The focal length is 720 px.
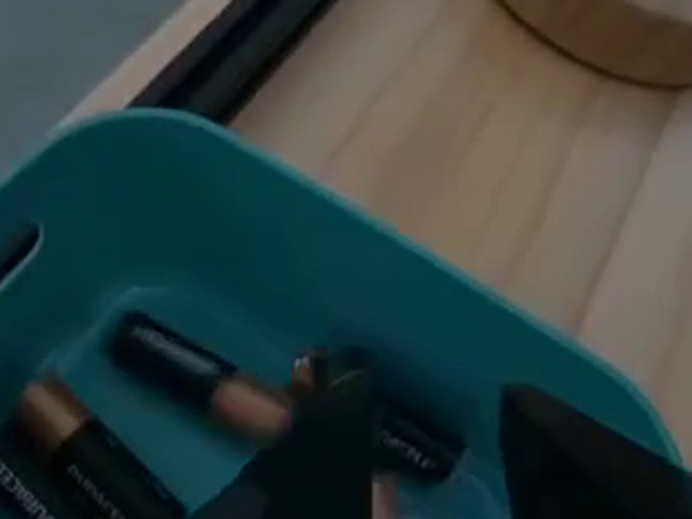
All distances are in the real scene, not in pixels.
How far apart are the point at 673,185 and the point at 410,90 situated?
10.1 centimetres

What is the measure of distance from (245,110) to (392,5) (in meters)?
0.08

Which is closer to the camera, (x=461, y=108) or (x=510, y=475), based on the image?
(x=510, y=475)

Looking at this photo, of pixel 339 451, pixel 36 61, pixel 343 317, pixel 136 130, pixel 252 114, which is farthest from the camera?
pixel 36 61

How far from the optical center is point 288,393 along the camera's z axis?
0.604ft

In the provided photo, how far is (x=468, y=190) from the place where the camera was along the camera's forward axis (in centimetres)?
23.7

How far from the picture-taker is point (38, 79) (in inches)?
46.23

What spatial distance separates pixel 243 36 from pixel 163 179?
73mm

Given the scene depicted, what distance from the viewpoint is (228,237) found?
18.6 centimetres

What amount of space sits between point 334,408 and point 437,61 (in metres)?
0.20

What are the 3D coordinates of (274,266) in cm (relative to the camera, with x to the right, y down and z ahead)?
(-1.8, 0.2, 18.7)

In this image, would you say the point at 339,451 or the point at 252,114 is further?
the point at 252,114

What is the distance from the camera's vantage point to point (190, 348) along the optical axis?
0.18 m

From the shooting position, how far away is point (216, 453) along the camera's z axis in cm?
18.1

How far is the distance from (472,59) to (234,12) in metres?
0.09

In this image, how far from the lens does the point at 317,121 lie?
239 mm

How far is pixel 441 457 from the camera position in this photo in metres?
0.18

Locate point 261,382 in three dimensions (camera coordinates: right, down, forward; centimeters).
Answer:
(-2.1, 3.1, 18.4)

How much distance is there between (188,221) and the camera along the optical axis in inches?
7.28

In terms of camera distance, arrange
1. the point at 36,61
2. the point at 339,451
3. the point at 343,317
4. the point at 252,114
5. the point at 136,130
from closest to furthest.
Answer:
the point at 339,451 < the point at 136,130 < the point at 343,317 < the point at 252,114 < the point at 36,61

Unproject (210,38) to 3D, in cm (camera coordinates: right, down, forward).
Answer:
(-4.0, -6.5, 21.8)

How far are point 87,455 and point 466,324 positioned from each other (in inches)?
3.63

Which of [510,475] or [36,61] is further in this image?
[36,61]
